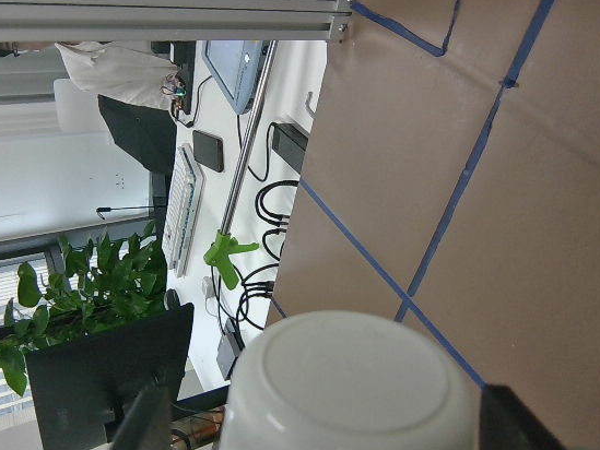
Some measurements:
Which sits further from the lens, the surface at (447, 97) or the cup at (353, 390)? The surface at (447, 97) is further away.
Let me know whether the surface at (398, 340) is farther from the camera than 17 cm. No.
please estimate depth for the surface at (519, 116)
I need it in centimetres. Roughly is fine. 41 cm, roughly.
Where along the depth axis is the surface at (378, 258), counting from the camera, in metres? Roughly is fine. 0.59 m.
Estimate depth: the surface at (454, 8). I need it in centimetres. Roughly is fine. The depth is 44 cm.
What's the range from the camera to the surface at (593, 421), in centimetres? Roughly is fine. I'd estimate 40 cm.
